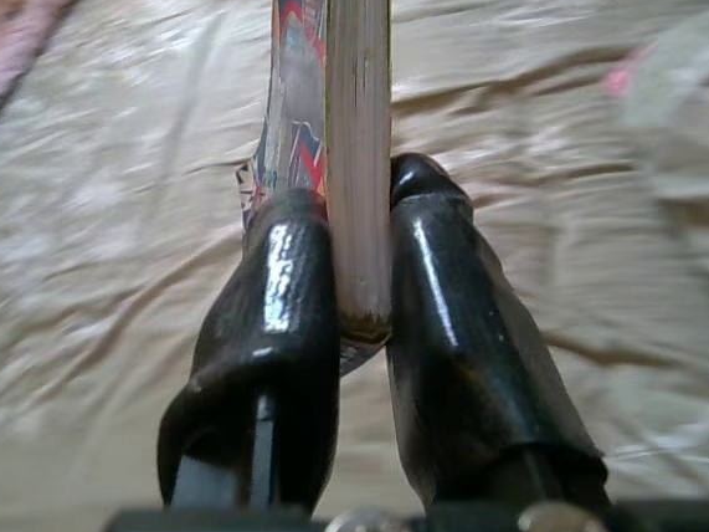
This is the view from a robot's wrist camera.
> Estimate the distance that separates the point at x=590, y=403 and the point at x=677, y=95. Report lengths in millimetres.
About 277 mm.
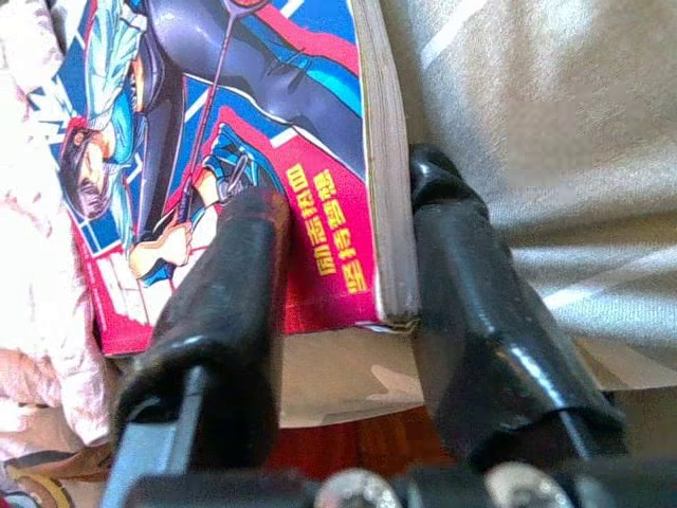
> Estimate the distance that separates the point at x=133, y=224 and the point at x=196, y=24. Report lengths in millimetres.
About 79 mm.
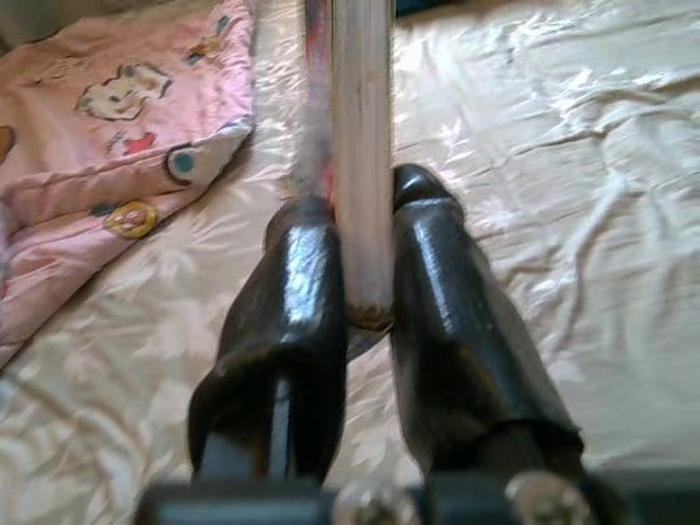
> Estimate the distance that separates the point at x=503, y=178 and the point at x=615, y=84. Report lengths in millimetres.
About 288 mm.
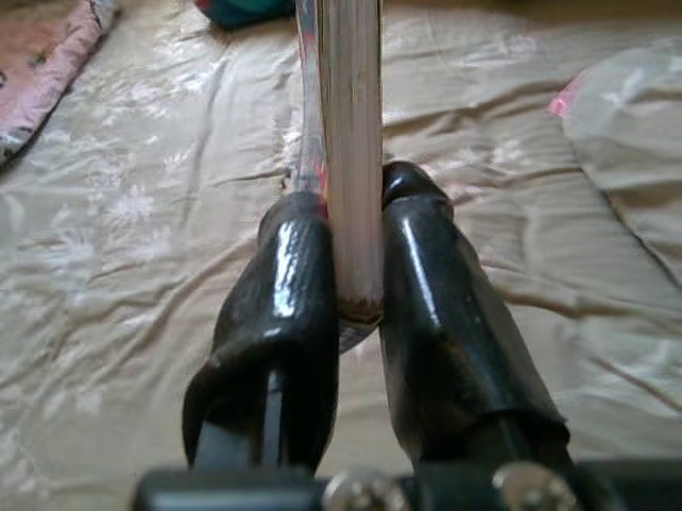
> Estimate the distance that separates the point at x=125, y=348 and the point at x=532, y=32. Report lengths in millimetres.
About 814 mm.
